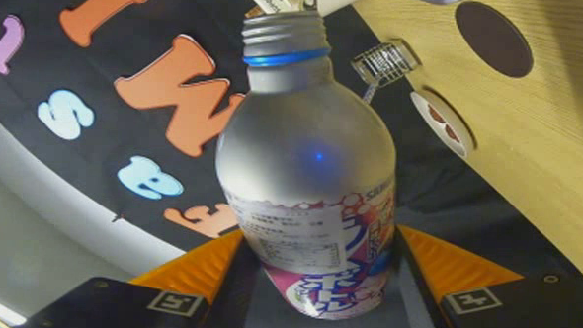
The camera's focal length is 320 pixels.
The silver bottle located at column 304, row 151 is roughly 6 cm across.
